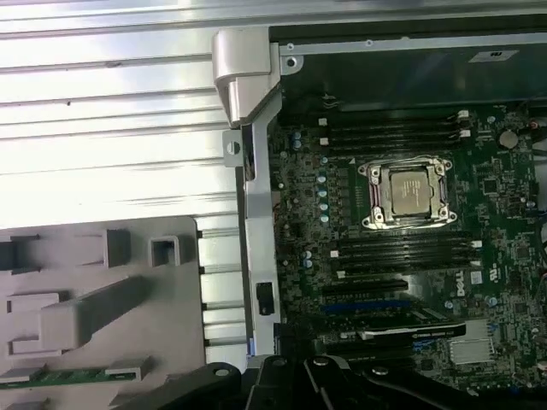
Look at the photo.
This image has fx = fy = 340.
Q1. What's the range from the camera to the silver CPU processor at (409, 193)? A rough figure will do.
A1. About 35 centimeters

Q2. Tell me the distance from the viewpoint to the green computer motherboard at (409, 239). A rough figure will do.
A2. About 36 centimeters

